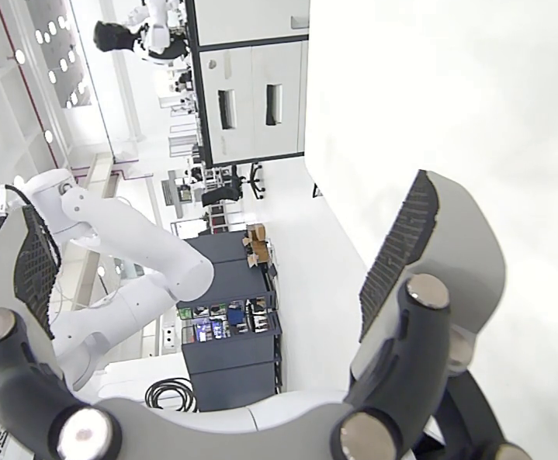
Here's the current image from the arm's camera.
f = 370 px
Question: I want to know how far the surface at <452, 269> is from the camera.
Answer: ~8.8 centimeters

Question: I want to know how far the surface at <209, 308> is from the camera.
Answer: ~425.0 centimeters

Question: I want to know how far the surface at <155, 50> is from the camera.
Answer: ~178.7 centimeters

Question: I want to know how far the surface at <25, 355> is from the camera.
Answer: ~7.1 centimeters

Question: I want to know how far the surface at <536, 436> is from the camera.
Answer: ~32.1 centimeters

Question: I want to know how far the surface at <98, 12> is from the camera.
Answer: ~502.9 centimeters

